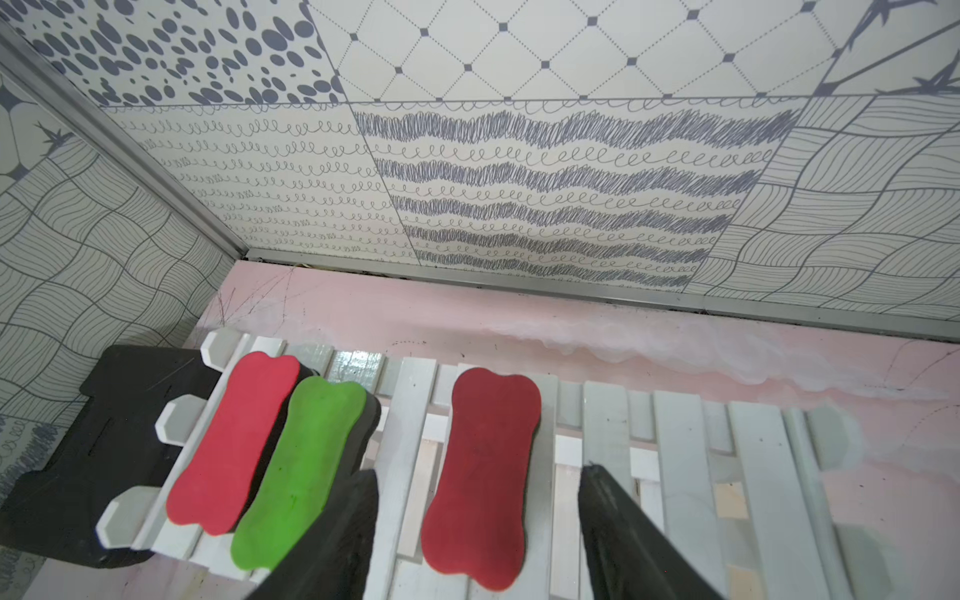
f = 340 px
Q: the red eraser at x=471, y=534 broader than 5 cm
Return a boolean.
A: False
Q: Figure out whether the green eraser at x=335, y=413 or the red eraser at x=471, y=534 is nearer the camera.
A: Should be the red eraser.
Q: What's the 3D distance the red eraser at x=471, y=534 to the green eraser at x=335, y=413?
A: It comes to 0.074 m.
